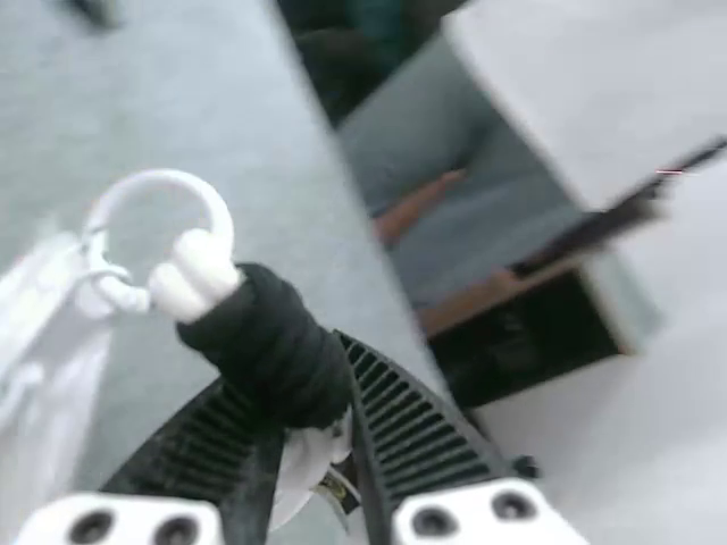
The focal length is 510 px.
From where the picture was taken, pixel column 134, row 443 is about thirty centimetres away.
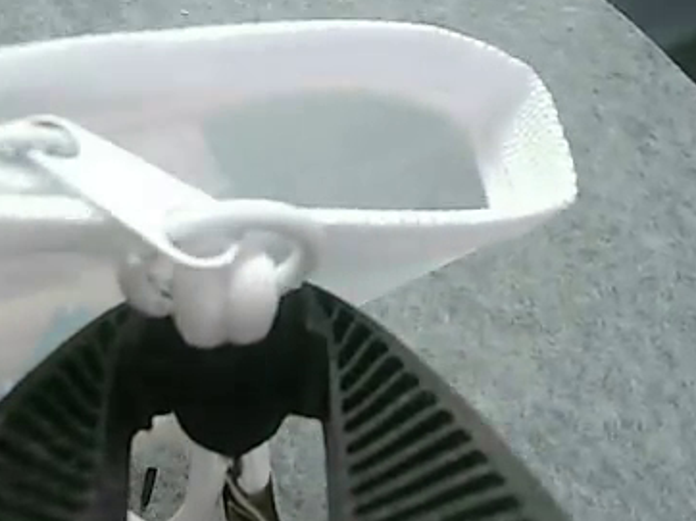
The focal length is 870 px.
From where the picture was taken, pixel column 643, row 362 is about thirty-seven centimetres away.
